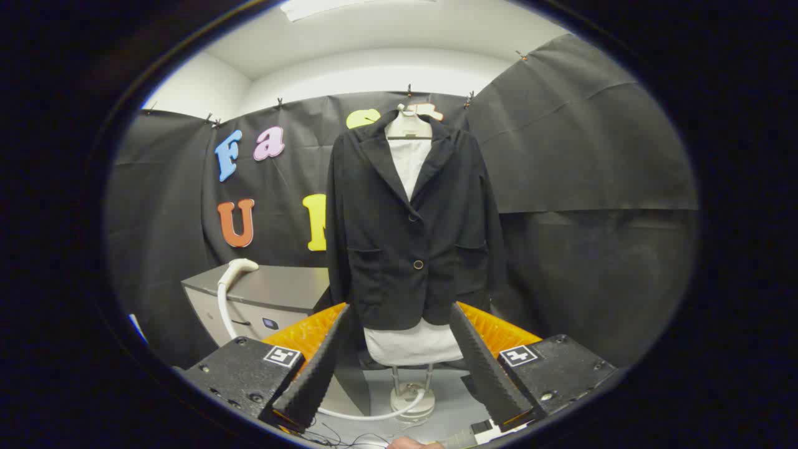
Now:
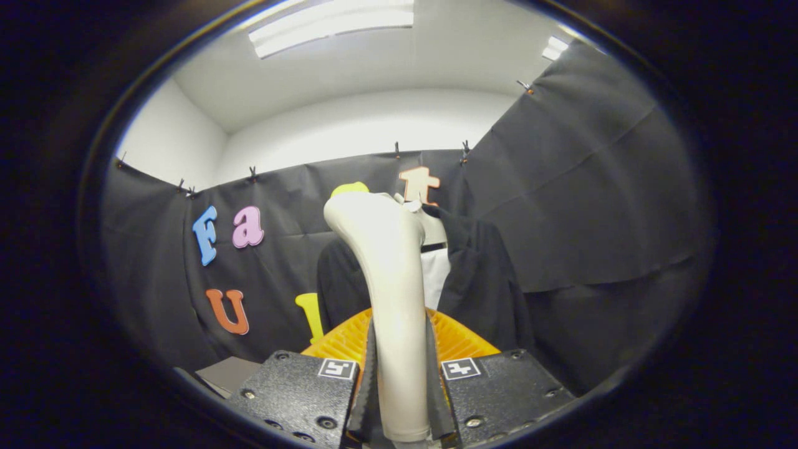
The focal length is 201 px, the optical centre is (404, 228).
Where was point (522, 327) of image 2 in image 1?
[488, 217]
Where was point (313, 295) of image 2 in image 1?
[320, 196]
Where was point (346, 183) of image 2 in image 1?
[362, 109]
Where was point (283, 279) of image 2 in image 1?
[296, 183]
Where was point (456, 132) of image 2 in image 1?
[462, 83]
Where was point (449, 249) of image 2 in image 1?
[432, 139]
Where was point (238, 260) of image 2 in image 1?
[256, 171]
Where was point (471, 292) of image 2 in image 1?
[445, 169]
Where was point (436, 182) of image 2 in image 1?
[440, 116]
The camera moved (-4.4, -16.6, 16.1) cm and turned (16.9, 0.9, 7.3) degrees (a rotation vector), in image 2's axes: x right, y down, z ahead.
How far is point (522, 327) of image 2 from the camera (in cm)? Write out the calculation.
Same point in image 1: (488, 217)
Lens distortion: too large to triangulate
Estimated depth ≈ 33.5 cm
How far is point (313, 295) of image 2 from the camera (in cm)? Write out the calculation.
Same point in image 1: (320, 196)
Lens distortion: too large to triangulate
Estimated depth ≈ 71.0 cm
